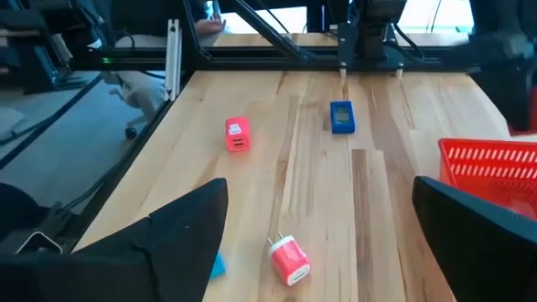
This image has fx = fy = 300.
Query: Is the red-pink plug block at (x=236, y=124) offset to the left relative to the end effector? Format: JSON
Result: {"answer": true}
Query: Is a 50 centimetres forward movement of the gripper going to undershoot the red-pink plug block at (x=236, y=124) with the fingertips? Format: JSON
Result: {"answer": false}
